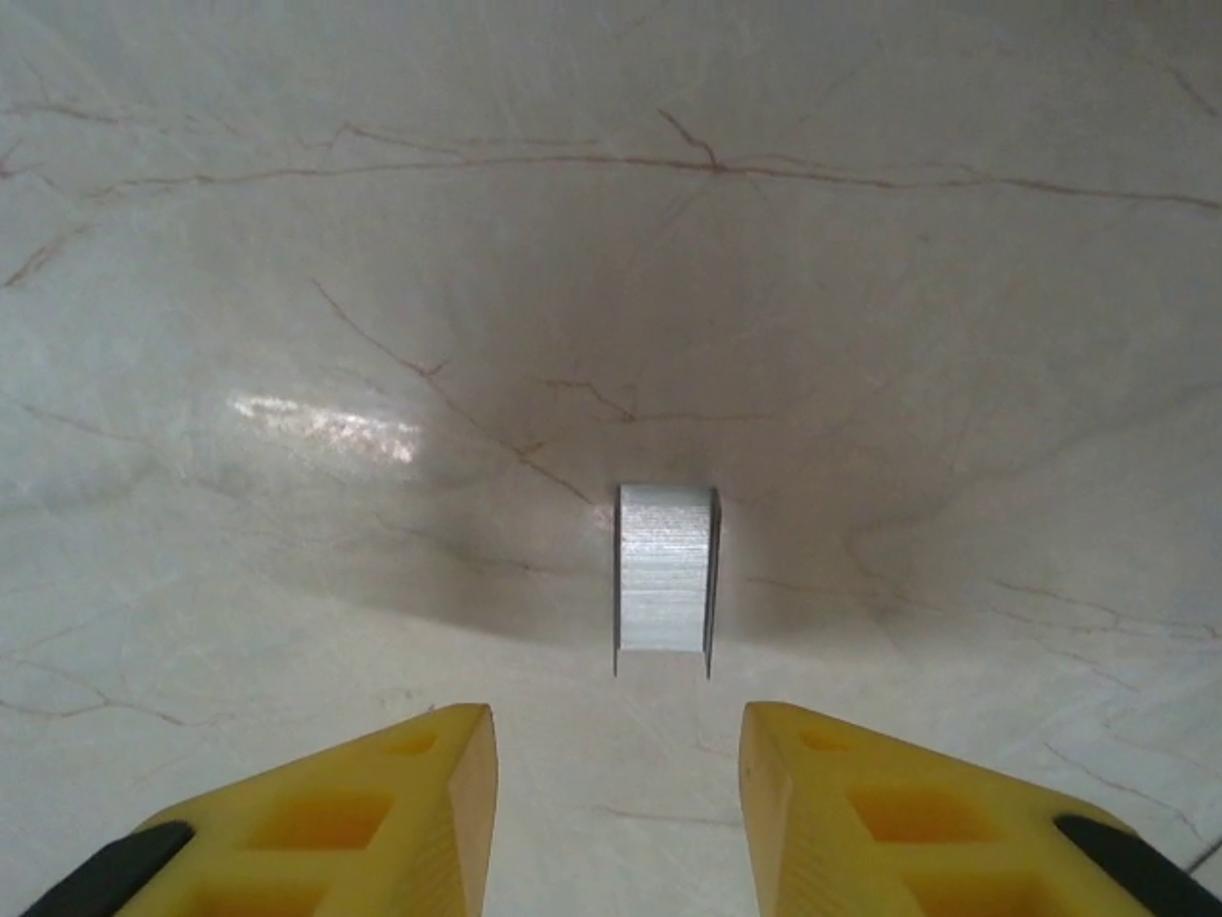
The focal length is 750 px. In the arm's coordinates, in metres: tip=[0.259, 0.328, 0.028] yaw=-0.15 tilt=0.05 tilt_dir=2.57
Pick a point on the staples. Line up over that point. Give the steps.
Staples: pixel (667, 583)
Spot straight below the gripper: (618, 662)
Offset right in the image ≈ 0.007 m
Offset up in the image ≈ 0.014 m
Image right, in the arm's axes = (cos(yaw), sin(yaw)) = (cos(-0.15), sin(-0.15)) = (0.989, -0.149)
Image up, in the arm's axes = (-sin(yaw), cos(yaw)) = (0.149, 0.989)
Move = offset right × image right + offset up × image up = 0.007 × (0.989, -0.149) + 0.014 × (0.149, 0.989) = (0.009, 0.013) m
Target = tip + move = (0.259, 0.328) + (0.009, 0.013) = (0.268, 0.341) m
Length of the move = √(0.009² + 0.013²) = 0.016 m
Already lined up (within 0.02 m)? 0.016 < 0.02, so yes
